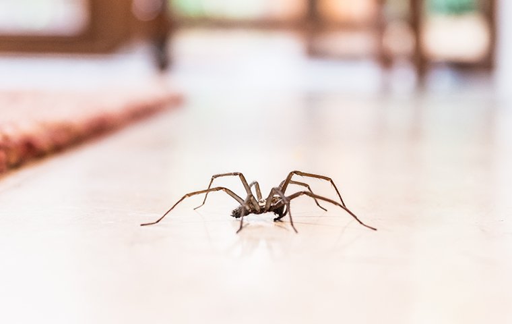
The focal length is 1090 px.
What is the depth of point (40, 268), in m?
0.27
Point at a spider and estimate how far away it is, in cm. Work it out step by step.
Position in the image: (270, 201)
Edges: (141, 225), (373, 227)
Size in the image = sqrt((373 - 141)**2 + (227 - 225)**2) = 232 px
Actual size ~ 6.5 cm
Depth = focal length * actual size / size in the image = 1090 * 6.5 / 232 = 30.5 cm
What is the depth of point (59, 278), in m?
0.26
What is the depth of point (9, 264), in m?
0.27
